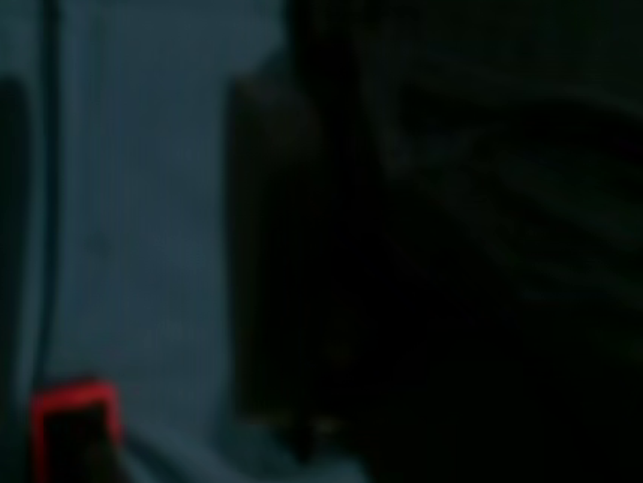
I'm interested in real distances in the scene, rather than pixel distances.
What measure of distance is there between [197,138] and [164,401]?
0.297 ft

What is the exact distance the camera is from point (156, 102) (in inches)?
10.72

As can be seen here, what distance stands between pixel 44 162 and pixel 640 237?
0.922ft

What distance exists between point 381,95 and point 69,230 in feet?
0.448

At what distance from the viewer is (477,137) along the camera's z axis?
0.352 m

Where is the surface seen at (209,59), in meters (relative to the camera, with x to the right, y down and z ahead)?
(-0.041, -0.064, 0.285)

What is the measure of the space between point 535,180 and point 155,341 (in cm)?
18.6

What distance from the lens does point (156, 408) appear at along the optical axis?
26.9 cm

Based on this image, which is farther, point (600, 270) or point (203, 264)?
point (600, 270)

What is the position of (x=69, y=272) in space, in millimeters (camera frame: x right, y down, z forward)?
(-81, 10, 253)

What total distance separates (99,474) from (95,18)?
0.473 ft

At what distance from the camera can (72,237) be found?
0.834ft

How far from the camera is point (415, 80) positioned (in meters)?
0.334

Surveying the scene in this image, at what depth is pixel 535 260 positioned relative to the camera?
37.3cm

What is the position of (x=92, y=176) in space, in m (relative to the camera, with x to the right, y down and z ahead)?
(-0.075, -0.021, 0.258)

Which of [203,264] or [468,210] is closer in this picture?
[203,264]

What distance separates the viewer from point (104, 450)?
0.239 m

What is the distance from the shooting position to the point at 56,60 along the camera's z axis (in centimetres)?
25.1

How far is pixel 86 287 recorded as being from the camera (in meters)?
0.256

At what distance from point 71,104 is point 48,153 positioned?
1.8 centimetres
